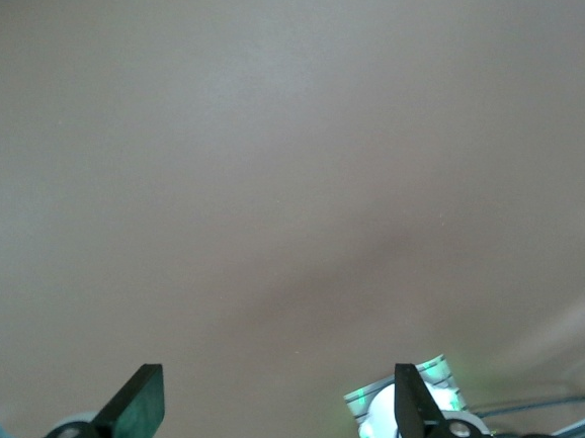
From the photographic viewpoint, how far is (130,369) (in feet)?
2.305

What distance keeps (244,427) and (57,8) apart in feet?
2.469

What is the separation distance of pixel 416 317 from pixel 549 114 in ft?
1.291

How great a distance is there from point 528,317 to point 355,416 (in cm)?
36.3

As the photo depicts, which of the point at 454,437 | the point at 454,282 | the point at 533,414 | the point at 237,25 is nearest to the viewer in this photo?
the point at 454,437

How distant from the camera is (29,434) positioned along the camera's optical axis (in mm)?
732

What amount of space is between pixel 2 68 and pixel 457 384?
91.5 cm

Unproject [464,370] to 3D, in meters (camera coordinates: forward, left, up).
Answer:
(0.703, -0.315, -0.279)

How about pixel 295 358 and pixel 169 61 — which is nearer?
pixel 169 61

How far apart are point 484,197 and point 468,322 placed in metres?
0.223

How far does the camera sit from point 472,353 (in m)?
0.695

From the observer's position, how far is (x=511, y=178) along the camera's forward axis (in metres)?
0.626

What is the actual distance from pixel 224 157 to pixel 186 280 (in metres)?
0.218

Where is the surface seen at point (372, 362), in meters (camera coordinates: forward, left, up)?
(0.700, -0.145, -0.259)

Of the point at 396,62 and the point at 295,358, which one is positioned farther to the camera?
the point at 295,358

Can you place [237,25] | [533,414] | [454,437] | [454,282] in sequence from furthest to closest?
1. [533,414]
2. [454,282]
3. [237,25]
4. [454,437]

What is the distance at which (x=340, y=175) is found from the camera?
62.6 cm

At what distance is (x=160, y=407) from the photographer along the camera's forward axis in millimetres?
147

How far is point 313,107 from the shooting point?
604 mm

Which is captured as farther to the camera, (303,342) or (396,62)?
(303,342)

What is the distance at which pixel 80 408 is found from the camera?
0.719 meters

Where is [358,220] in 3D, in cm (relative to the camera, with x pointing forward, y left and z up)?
(64.2, -10.9, -0.2)

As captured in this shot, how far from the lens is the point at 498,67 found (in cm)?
58.9
